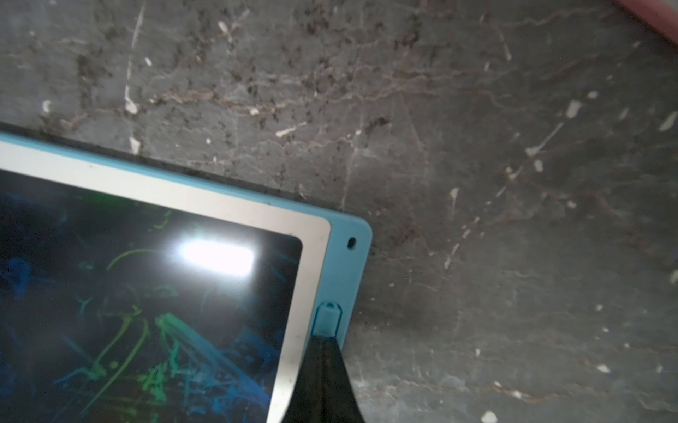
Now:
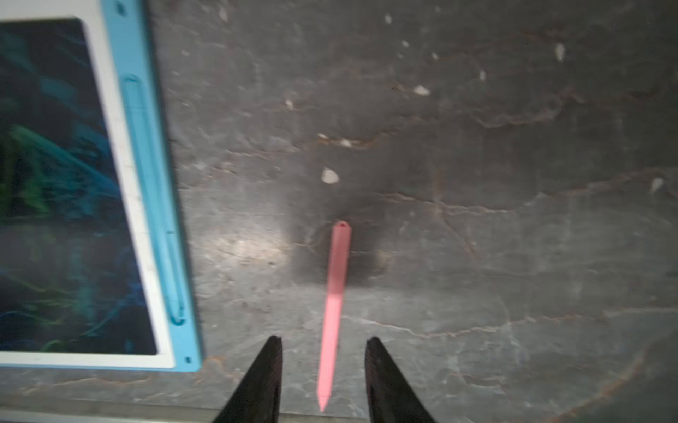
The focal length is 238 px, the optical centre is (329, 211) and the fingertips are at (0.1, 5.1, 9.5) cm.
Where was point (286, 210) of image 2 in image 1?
out of view
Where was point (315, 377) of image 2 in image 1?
out of view
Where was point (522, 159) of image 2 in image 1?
out of view
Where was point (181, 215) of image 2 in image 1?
out of view
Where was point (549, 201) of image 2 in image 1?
out of view
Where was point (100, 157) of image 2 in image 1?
[258, 364]
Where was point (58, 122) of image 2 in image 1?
[224, 323]
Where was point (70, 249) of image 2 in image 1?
out of view
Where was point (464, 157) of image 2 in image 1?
out of view
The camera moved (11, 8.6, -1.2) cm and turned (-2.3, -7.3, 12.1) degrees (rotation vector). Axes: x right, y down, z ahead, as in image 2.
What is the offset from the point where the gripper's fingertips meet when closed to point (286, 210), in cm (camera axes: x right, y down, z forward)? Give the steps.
Same point in image 1: out of view, so can't triangulate
Depth: about 12.5 cm
Right of the camera = (x - centre x) * depth / focal length = (286 - 329) * 12.5 / 238 = -2.3 cm
Down from the camera = (y - centre y) * depth / focal length = (210 - 211) * 12.5 / 238 = -0.1 cm
Offset = (right, down, depth) - fingertips = (-2.3, -0.1, 12.5) - (0.1, 5.1, 9.5) = (-2.4, -5.2, 3.0) cm
If I closed now, would that point be between the fingertips? no
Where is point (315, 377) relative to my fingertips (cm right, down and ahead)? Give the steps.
Same point in image 1: out of view, so can't triangulate
Depth: about 15.2 cm
Right of the camera: about -0.9 cm
Down from the camera: about 9.9 cm
Offset = (right, down, depth) - fingertips = (-0.9, 9.9, 15.2) - (0.1, 5.1, 9.5) = (-1.0, 4.8, 5.7) cm
If I closed now, would that point be between the fingertips? no
